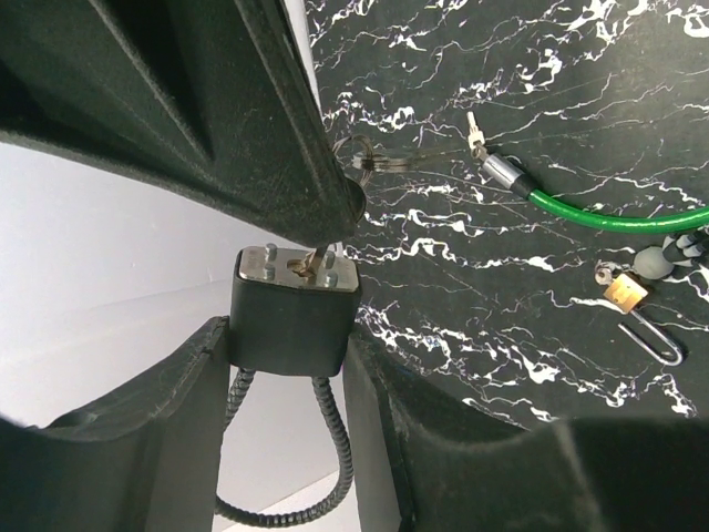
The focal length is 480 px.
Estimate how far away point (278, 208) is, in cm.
10.4
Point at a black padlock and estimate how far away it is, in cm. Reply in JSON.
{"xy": [293, 310], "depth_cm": 12.2}
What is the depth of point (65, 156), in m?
0.093
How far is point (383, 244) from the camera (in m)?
0.708
